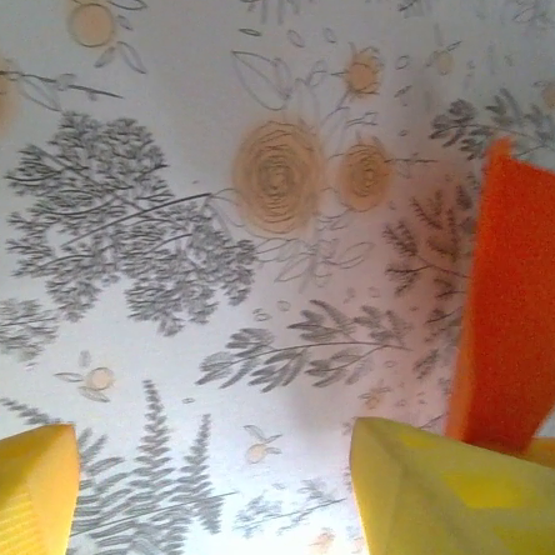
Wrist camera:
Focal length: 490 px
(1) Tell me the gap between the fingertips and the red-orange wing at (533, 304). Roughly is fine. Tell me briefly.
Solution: Distance from the claw tips to the red-orange wing at (533, 304) is estimated at 13 centimeters.
